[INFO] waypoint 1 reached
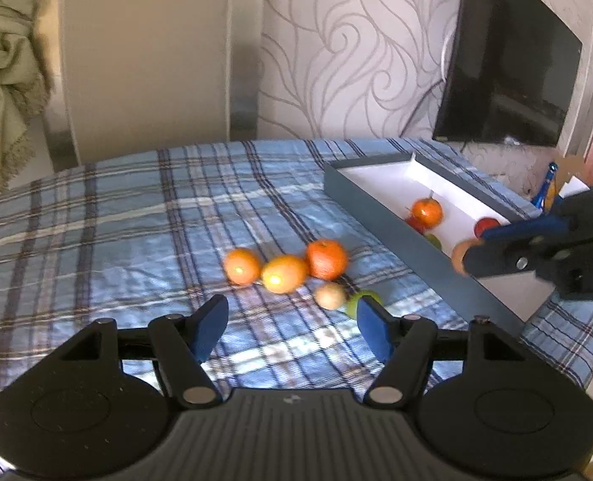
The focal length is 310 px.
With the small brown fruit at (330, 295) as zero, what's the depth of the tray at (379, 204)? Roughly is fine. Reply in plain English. It's 7 cm deeper.
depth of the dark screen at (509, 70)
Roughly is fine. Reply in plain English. It's 66 cm away.
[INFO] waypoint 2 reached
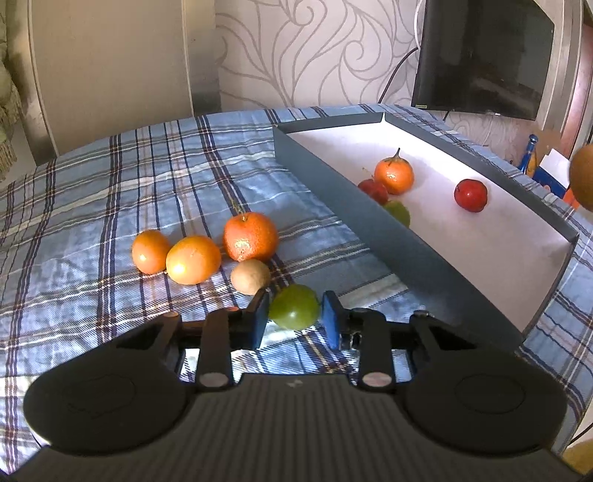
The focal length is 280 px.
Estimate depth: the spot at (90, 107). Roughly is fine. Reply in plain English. The camera is 35 cm from the spot at (90, 107).
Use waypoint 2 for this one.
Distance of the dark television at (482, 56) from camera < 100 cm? Yes.
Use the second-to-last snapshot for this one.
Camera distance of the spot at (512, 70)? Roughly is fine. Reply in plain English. It's 66 cm away.
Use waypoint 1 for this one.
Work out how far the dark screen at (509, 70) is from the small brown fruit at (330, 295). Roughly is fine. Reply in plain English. About 89 cm, straight-line.
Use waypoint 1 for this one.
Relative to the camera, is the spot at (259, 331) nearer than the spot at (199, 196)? Yes.
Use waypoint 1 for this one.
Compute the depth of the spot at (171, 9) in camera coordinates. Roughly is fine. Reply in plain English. It's 37 cm away.
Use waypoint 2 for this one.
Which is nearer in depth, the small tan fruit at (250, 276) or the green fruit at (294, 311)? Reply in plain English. The green fruit.
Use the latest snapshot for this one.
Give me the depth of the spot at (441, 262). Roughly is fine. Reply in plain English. About 14 cm.
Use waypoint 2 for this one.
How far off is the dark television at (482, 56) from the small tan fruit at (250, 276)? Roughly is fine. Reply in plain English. It comes to 87 cm.
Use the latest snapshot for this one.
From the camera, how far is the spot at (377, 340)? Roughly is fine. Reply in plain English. The depth is 8 cm.
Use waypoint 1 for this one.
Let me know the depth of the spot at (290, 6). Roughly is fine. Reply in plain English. Approximately 47 cm.
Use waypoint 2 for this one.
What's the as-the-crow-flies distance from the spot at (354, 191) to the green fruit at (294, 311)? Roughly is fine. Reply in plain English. About 10 cm apart.
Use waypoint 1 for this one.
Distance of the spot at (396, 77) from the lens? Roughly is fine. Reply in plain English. Somewhere near 66 cm.
